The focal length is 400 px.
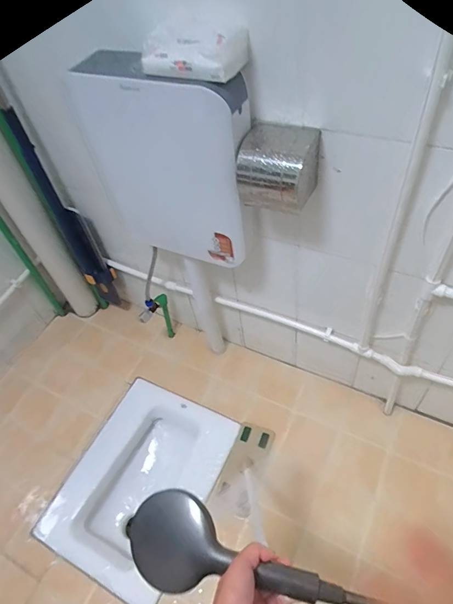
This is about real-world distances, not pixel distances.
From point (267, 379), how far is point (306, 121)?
0.959 metres

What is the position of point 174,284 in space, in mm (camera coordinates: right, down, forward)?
(-172, -57, 1337)

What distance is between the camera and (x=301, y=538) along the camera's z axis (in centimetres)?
113.7

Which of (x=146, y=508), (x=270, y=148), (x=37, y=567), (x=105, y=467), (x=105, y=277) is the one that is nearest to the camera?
(x=146, y=508)

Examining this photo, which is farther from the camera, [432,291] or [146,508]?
[432,291]

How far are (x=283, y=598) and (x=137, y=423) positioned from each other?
1.027m

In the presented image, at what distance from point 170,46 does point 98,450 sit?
124.0 cm

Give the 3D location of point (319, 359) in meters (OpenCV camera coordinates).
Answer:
(0.311, 0.193, 1.348)

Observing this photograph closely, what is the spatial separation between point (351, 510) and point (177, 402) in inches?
25.76

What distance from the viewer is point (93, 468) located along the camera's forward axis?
4.489 ft

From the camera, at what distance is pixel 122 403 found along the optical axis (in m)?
1.466

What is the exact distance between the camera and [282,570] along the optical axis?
18.93 inches

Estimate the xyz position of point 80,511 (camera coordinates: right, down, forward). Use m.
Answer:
(-0.472, 0.677, 1.302)

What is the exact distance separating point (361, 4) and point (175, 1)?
0.302 metres

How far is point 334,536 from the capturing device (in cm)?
114.7

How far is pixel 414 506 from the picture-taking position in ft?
3.812

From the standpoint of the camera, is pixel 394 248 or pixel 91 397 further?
pixel 91 397

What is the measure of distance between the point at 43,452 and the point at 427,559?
1211 millimetres

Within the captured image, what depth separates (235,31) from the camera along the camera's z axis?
633 millimetres

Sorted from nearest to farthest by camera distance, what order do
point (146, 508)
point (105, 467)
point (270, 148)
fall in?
point (146, 508) → point (270, 148) → point (105, 467)

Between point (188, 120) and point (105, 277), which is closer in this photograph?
point (188, 120)

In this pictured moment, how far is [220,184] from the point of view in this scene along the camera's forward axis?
172.2 cm

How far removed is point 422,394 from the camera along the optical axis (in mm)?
1201
